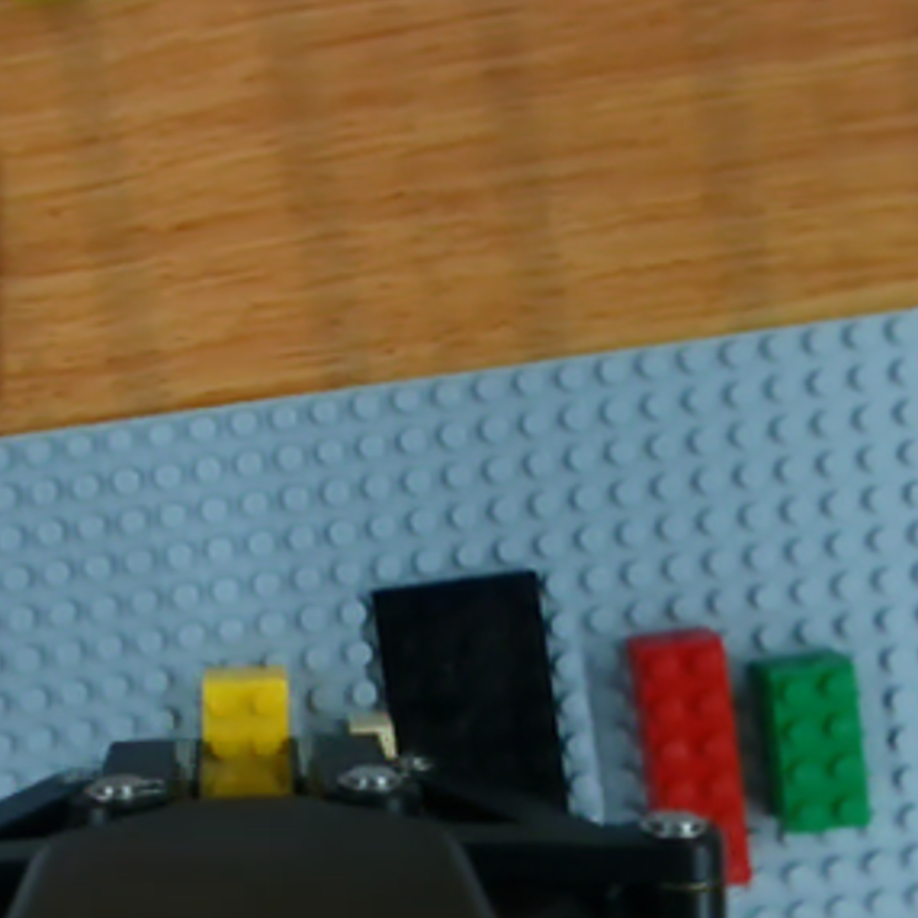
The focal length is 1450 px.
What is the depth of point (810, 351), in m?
0.281
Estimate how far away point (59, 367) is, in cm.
28.2
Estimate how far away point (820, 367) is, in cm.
28.3
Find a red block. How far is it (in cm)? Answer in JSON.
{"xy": [675, 659], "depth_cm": 27.5}
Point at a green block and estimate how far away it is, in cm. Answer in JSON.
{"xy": [804, 685], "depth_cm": 27.5}
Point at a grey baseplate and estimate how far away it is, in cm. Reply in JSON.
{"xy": [845, 486], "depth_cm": 28.4}
